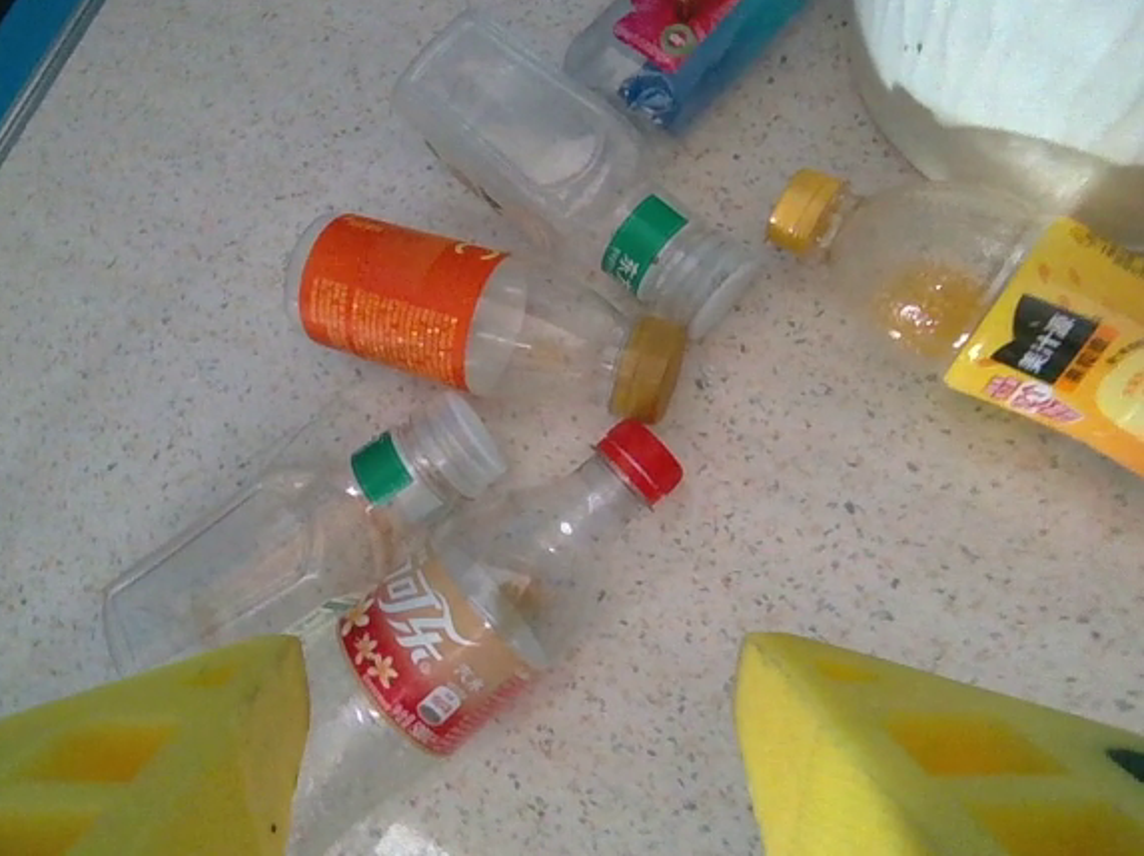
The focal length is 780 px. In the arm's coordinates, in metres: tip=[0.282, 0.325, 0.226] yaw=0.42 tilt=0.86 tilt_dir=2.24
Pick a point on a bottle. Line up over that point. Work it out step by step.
Bottle: at (476, 615)
Where the gripper would land: (683, 678)
Error right in the picture ~ -0.059 m
Error up in the picture ~ 0.020 m
Picture right, in the arm's axes = (cos(yaw), sin(yaw)) = (cos(0.42), sin(0.42)) = (0.913, 0.408)
Picture up, in the arm's axes = (-sin(yaw), cos(yaw)) = (-0.408, 0.913)
Move = error right * picture right + error up * picture up = -0.059 * (0.913, 0.408) + 0.020 * (-0.408, 0.913) = (-0.062, -0.006) m
New position = tip + move = (0.282, 0.325) + (-0.062, -0.006) = (0.220, 0.319) m
Length of the move = sqrt((-0.062)**2 + (-0.006)**2) = 0.062 m
Lined up before moving (within 0.02 m)? 0.062 >= 0.02, so no
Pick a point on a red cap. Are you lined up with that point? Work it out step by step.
Red cap: at (631, 447)
Where the gripper would land: (683, 678)
Error right in the picture ~ -0.007 m
Error up in the picture ~ 0.074 m
Picture right, in the arm's axes = (cos(yaw), sin(yaw)) = (cos(0.42), sin(0.42)) = (0.913, 0.408)
Picture up, in the arm's axes = (-sin(yaw), cos(yaw)) = (-0.408, 0.913)
Move = error right * picture right + error up * picture up = -0.007 * (0.913, 0.408) + 0.074 * (-0.408, 0.913) = (-0.037, 0.065) m
New position = tip + move = (0.282, 0.325) + (-0.037, 0.065) = (0.245, 0.390) m
Length of the move = sqrt((-0.037)**2 + 0.065**2) = 0.075 m
Lined up (within 0.02 m)? 0.075 >= 0.02, so no
